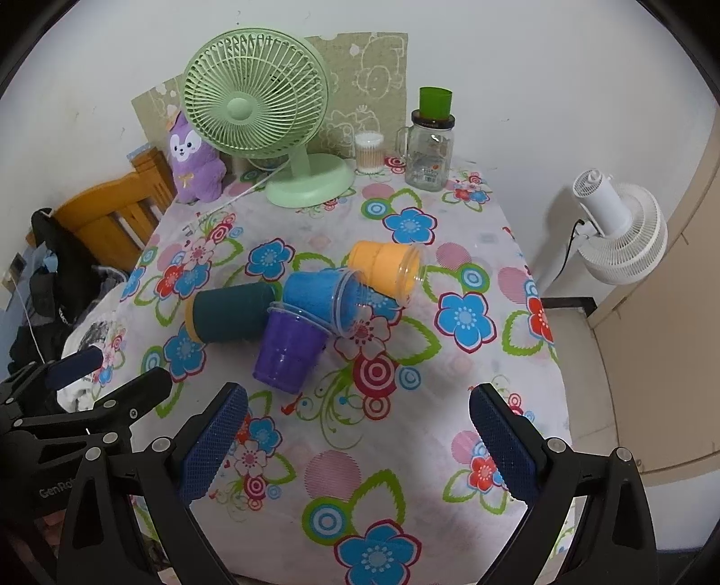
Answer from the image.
How do pixel (427, 478) and pixel (473, 133) compare, which is closer to the camera? Answer in JSON.
Answer: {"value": "pixel (427, 478)"}
Give me the range from the camera to pixel (548, 436). (in mm) Answer in JSON.
Answer: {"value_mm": 241}
Estimate how far from the lens pixel (457, 403) is. (in mm) Answer in JSON.
Answer: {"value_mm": 275}
